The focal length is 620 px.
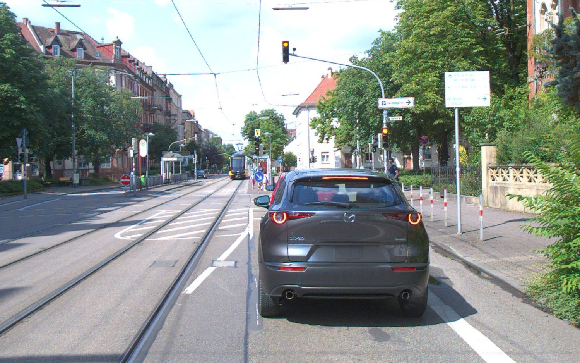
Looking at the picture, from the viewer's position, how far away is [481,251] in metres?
11.6

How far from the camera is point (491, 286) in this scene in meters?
8.68

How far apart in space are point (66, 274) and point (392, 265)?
18.3 ft

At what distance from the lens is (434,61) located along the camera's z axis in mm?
32250

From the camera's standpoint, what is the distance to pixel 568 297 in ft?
22.7

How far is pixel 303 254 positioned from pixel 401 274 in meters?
0.95

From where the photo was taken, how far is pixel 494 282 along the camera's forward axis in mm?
8968

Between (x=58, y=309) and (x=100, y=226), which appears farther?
(x=100, y=226)

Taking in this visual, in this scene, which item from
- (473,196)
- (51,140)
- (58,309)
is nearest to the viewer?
(58,309)

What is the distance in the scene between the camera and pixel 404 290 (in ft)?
19.7

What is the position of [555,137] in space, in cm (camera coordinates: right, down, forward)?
(708, -112, 1638)

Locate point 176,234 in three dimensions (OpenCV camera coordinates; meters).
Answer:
(-2.66, 1.19, 14.77)

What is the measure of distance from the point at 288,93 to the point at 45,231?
45048 mm

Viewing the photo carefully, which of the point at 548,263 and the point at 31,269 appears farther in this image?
the point at 31,269

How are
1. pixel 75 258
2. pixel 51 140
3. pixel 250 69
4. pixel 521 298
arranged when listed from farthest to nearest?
pixel 51 140 → pixel 250 69 → pixel 75 258 → pixel 521 298

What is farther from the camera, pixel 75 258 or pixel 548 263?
pixel 75 258

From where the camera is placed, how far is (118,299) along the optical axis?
24.6 ft

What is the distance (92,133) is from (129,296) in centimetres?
5688

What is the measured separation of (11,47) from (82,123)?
11.7m

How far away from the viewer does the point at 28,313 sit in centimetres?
698

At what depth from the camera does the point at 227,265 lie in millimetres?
10194

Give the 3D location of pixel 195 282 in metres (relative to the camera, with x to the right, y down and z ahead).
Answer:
(-1.30, 1.31, 8.63)

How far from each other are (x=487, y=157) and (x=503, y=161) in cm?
127
